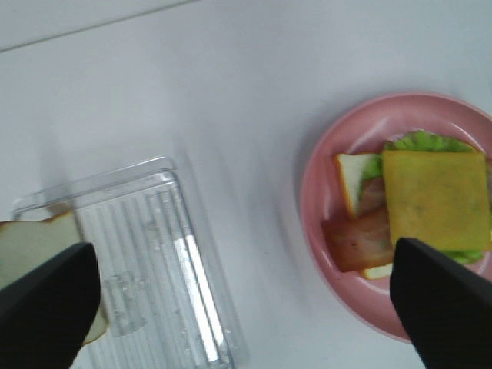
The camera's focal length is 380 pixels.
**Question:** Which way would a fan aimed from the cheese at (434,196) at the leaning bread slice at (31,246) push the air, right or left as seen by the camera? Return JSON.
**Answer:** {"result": "left"}

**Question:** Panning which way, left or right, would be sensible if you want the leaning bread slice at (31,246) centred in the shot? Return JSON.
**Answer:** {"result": "left"}

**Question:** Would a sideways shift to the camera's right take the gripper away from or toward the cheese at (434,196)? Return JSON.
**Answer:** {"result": "toward"}

